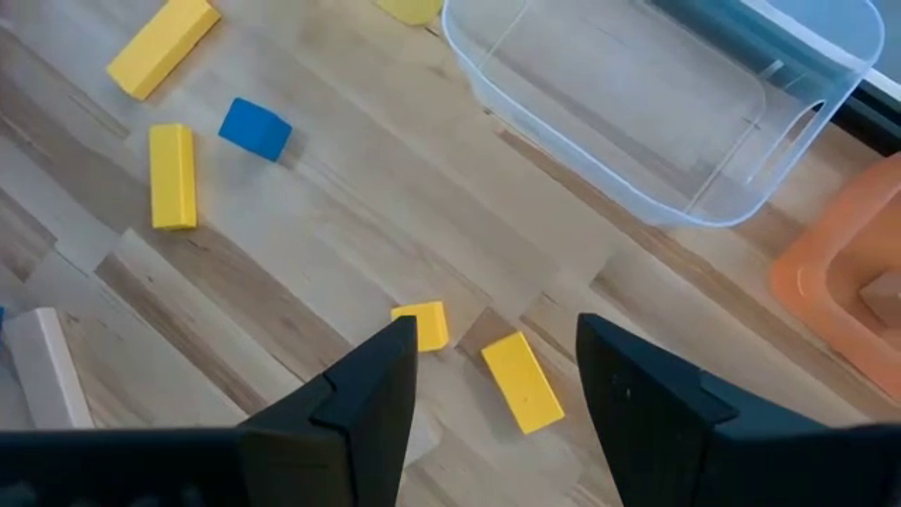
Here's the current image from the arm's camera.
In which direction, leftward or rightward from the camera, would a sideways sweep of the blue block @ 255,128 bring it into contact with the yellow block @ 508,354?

rightward

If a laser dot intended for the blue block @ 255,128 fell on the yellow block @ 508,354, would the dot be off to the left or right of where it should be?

right

